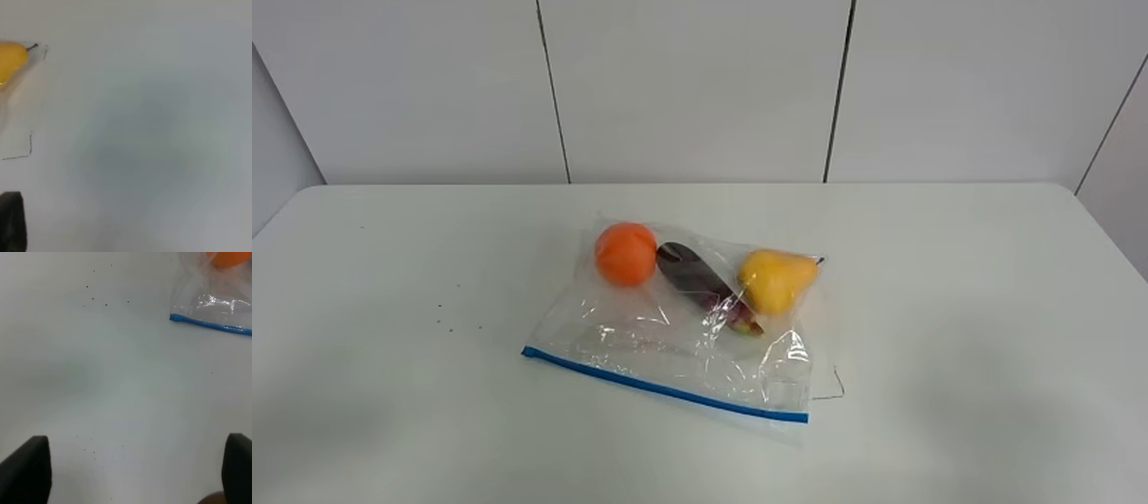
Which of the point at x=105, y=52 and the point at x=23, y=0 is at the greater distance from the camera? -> The point at x=23, y=0
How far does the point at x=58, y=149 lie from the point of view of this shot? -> 0.47m
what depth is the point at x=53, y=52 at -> 0.61m
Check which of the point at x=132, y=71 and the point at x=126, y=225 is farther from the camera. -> The point at x=132, y=71
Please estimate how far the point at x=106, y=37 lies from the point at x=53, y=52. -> 0.09m
